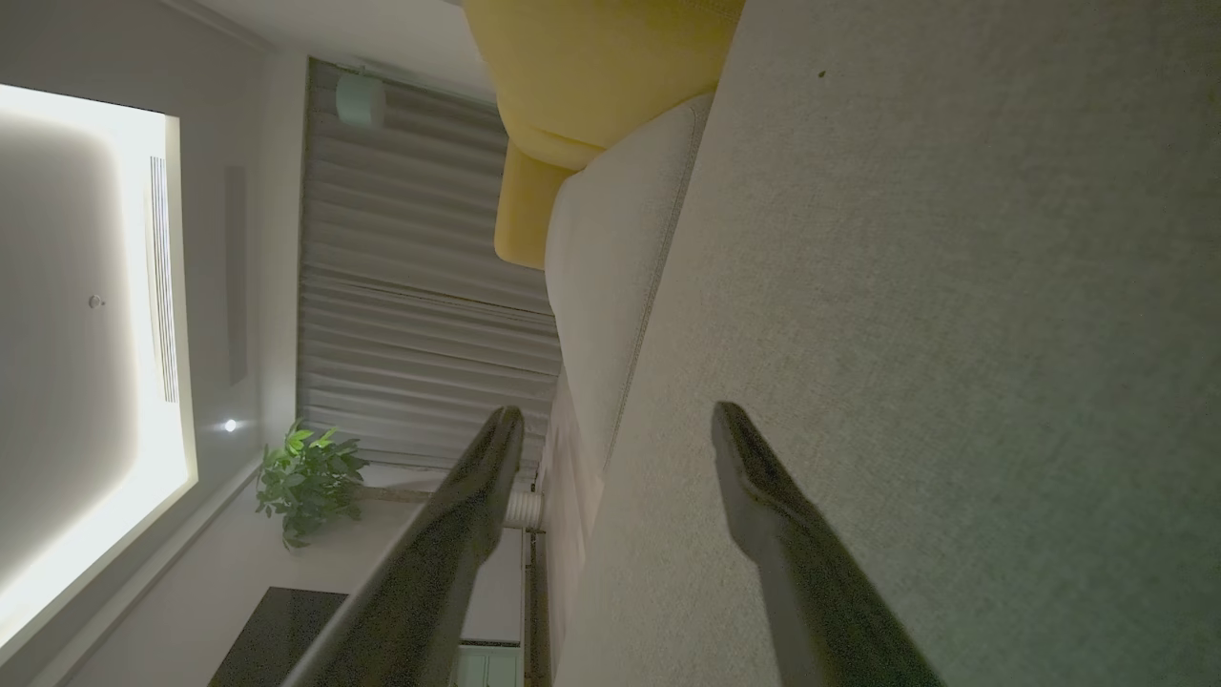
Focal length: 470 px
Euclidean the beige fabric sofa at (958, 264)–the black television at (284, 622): 329.8 cm
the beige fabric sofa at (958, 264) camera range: 13.3 cm
